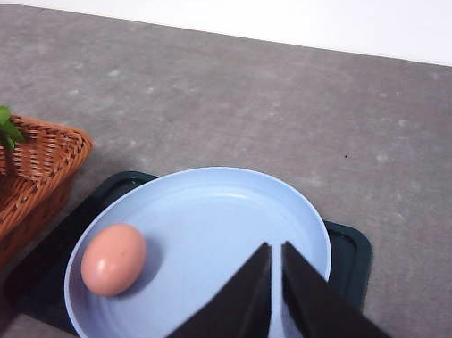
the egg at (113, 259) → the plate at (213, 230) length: 93 millimeters
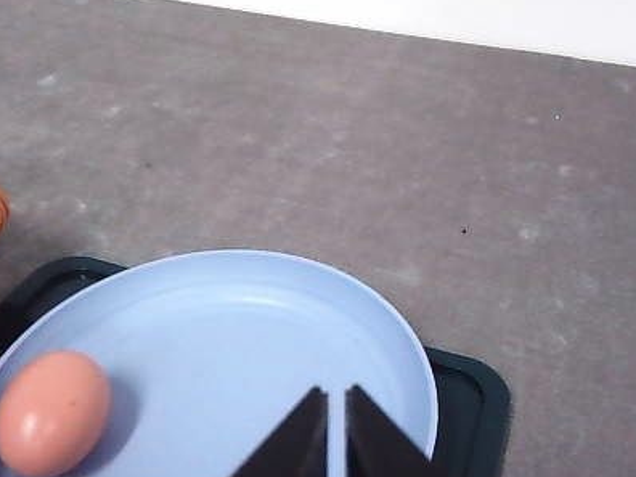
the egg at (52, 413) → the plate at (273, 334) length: 118 millimeters
